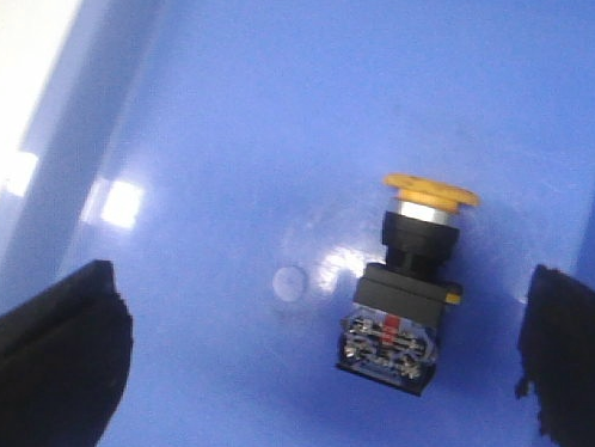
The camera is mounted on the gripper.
what is distance of the point at column 68, row 245 to the camera
Give it in centimeters. Round it. Format: JSON
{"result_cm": 29}

Quick one: depth of the point at column 342, row 115? Give it in centimeters. Round it. Format: JSON
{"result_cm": 26}

Depth of the point at column 397, row 167 from the viewer? Give it in centimeters. Round it. Format: JSON
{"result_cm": 25}

Let me know the depth of the point at column 394, row 92. Give it in centimeters. Round it. Format: JSON
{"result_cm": 26}

Using depth, how far is the point at column 116, row 11 from the point at column 558, row 68? Give it in centimeters. Round it. Format: JSON
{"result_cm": 20}

Range to the point at column 558, row 68? Give it in centimeters. Round it. Format: JSON
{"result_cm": 24}

